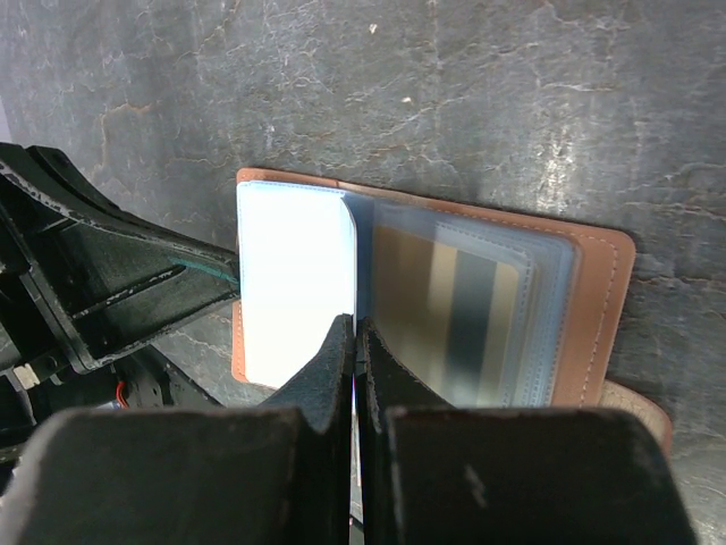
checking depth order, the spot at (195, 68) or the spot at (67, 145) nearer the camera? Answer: the spot at (195, 68)
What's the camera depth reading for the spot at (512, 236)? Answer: about 12.5 cm
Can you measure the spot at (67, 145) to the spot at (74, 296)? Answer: about 24.7 cm
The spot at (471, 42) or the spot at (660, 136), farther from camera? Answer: the spot at (471, 42)
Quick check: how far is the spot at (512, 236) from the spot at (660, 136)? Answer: about 4.1 cm
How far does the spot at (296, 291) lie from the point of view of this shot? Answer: about 18.2 cm
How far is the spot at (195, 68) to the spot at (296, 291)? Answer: about 12.4 cm
